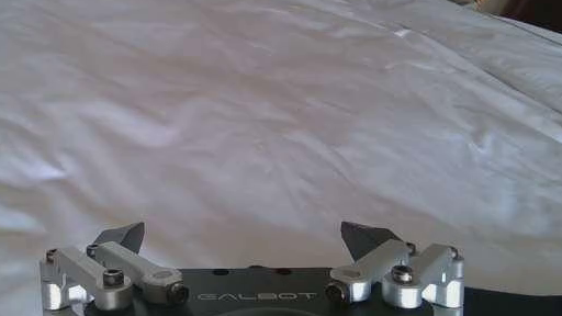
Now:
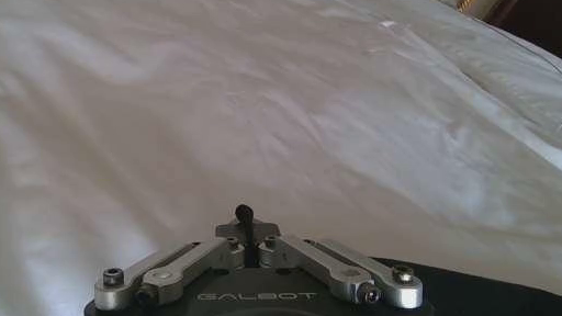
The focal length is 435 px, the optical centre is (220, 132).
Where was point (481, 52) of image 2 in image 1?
[501, 49]
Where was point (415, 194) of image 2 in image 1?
[443, 212]
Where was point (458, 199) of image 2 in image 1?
[488, 210]
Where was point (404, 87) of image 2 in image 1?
[424, 100]
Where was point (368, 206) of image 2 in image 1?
[397, 233]
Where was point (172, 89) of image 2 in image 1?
[204, 145]
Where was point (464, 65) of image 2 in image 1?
[486, 64]
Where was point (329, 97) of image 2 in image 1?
[350, 125]
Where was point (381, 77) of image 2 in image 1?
[400, 94]
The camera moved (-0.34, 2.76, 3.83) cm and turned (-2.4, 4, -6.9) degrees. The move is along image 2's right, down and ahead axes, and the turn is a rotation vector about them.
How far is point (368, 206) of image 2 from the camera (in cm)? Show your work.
Match in image 1: (397, 233)
Lens distortion: small
With the camera's turn undone = (397, 233) rotated by (2.4, -4, 6.9) degrees = (349, 230)
Disparity in y = 230 - 206 = 24 px
Pixels from centre = 230 - 132 = 98 px
Depth = (focal length * move down - pixels from centre * move ahead) / disparity = (435 * 2.76 - 98 * 3.83) / 24 = (1200.6 - 375.34) / 24 = 825.26 / 24 = 34.4 cm
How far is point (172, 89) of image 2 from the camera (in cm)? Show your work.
Match in image 1: (204, 145)
Lens distortion: small
With the camera's turn undone = (204, 145) rotated by (2.4, -4, 6.9) degrees = (173, 123)
Disparity in y = 123 - 89 = 34 px
Pixels from centre = 123 - 132 = -9 px
Depth = (focal length * move down - pixels from centre * move ahead) / disparity = (435 * 2.76 - (-9) * 3.83) / 34 = (1200.6 - (-34.47)) / 34 = 1235.07 / 34 = 36.3 cm
